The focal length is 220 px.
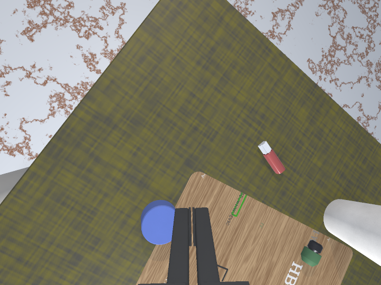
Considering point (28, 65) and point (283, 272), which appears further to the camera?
point (28, 65)

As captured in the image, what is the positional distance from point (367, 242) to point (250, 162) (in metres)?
0.171

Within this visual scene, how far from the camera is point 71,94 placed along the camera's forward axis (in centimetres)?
83.5

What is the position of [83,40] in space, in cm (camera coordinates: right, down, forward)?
(-40.5, -38.7, 84.1)

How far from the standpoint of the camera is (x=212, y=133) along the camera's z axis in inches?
11.96

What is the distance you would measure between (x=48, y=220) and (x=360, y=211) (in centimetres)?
39.8

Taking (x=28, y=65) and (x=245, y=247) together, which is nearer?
(x=245, y=247)

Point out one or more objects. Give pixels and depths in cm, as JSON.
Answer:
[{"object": "cylinder", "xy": [158, 222], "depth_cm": 26.2}, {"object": "cup", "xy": [356, 226], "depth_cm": 29.3}, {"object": "plug", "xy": [272, 157], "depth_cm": 31.1}]

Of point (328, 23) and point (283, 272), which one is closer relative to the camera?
point (283, 272)

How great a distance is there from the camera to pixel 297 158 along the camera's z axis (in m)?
0.338

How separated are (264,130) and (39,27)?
906 millimetres

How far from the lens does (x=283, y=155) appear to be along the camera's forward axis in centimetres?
33.2

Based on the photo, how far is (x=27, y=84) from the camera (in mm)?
800

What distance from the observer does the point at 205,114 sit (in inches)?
11.84

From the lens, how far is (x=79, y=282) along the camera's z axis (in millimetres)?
267

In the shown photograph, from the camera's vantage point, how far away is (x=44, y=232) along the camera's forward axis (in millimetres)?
257

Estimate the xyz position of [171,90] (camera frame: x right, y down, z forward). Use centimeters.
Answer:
(-2.4, -6.8, 28.9)

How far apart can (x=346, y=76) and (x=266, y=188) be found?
1.146m
